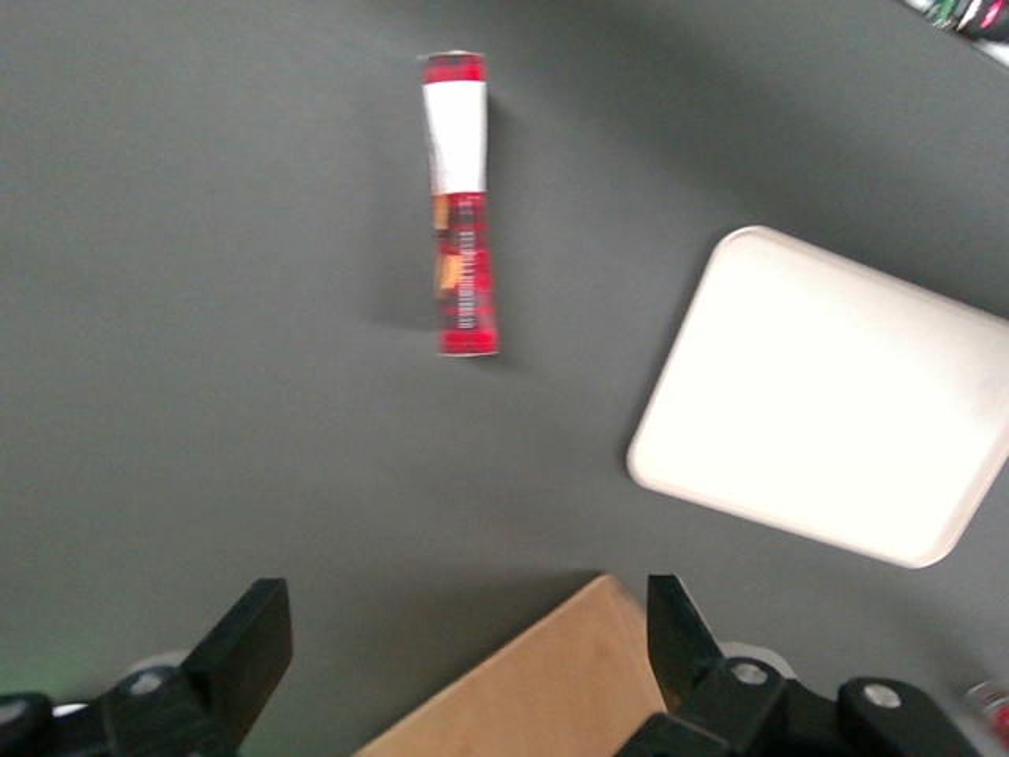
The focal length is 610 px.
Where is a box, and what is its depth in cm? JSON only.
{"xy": [459, 204], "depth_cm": 43.4}
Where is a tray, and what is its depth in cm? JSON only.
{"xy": [836, 395], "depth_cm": 60.4}
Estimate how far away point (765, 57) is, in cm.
52.1
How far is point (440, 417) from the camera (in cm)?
58.6
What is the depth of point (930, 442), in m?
0.62
